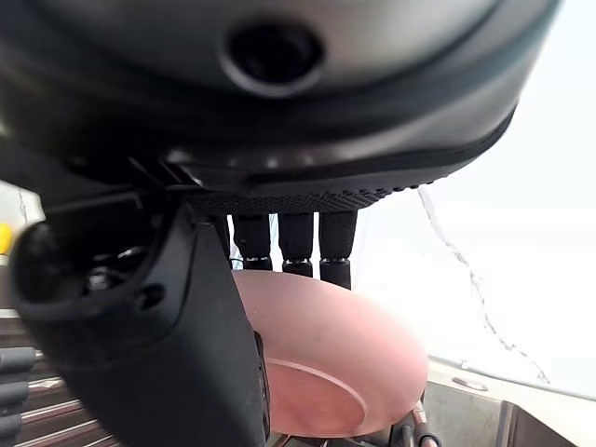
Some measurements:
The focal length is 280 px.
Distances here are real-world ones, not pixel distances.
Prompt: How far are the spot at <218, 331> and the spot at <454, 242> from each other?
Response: 16.5 inches

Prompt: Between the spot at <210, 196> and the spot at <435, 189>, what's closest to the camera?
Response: the spot at <210, 196>

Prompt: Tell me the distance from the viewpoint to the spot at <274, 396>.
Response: 4.7 inches

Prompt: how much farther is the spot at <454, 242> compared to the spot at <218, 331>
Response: 13.4 inches

